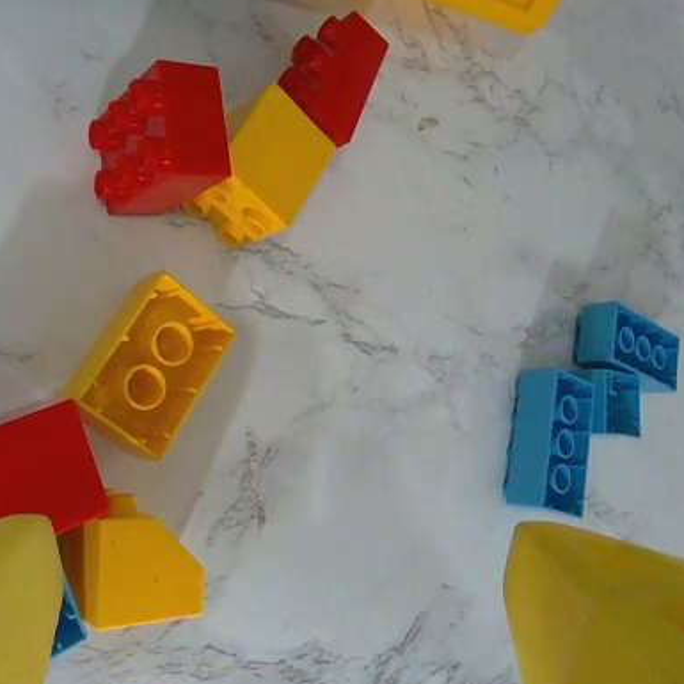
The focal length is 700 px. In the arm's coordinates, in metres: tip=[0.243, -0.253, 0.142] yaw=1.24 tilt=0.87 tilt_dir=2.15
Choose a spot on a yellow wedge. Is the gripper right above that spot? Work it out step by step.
Yellow wedge: pixel (128, 574)
Going straight down, the gripper lands at: (51, 495)
Offset right in the picture ≈ 0.021 m
Offset up in the picture ≈ -0.022 m
Picture right, in the arm's axes = (cos(yaw), sin(yaw)) = (cos(1.24), sin(1.24)) = (0.325, 0.946)
Picture up, in the arm's axes = (-sin(yaw), cos(yaw)) = (-0.946, 0.325)
Move = offset right × picture right + offset up × picture up = 0.021 × (0.325, 0.946) + (-0.022) × (-0.946, 0.325) = (0.028, 0.013) m
New position = tip + move = (0.243, -0.253) + (0.028, 0.013) = (0.271, -0.240) m
Distance to move = √(0.028² + 0.013²) = 0.031 m
Lined up (within 0.02 m)? 0.031 ≥ 0.02, so no
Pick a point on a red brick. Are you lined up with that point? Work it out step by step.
Red brick: pixel (4, 468)
Going straight down, the gripper lands at: (51, 495)
Offset right in the picture ≈ -0.012 m
Offset up in the picture ≈ 0.007 m
Picture right, in the arm's axes = (cos(yaw), sin(yaw)) = (cos(1.24), sin(1.24)) = (0.325, 0.946)
Picture up, in the arm's axes = (-sin(yaw), cos(yaw)) = (-0.946, 0.325)
Move = offset right × picture right + offset up × picture up = -0.012 × (0.325, 0.946) + 0.007 × (-0.946, 0.325) = (-0.011, -0.009) m
New position = tip + move = (0.243, -0.253) + (-0.011, -0.009) = (0.232, -0.262) m
Distance to move = √((-0.011)² + (-0.009)²) = 0.014 m
Lined up (within 0.02 m)? 0.014 < 0.02, so yes
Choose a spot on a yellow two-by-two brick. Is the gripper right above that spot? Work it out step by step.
Yellow two-by-two brick: pixel (157, 361)
Going straight down, the gripper lands at: (51, 495)
Offset right in the picture ≈ 0.033 m
Offset up in the picture ≈ 0.037 m
Picture right, in the arm's axes = (cos(yaw), sin(yaw)) = (cos(1.24), sin(1.24)) = (0.325, 0.946)
Picture up, in the arm's axes = (-sin(yaw), cos(yaw)) = (-0.946, 0.325)
Move = offset right × picture right + offset up × picture up = 0.033 × (0.325, 0.946) + 0.037 × (-0.946, 0.325) = (-0.024, 0.043) m
New position = tip + move = (0.243, -0.253) + (-0.024, 0.043) = (0.219, -0.210) m
Distance to move = √((-0.024)² + 0.043²) = 0.049 m
Lined up (within 0.02 m)? 0.049 ≥ 0.02, so no
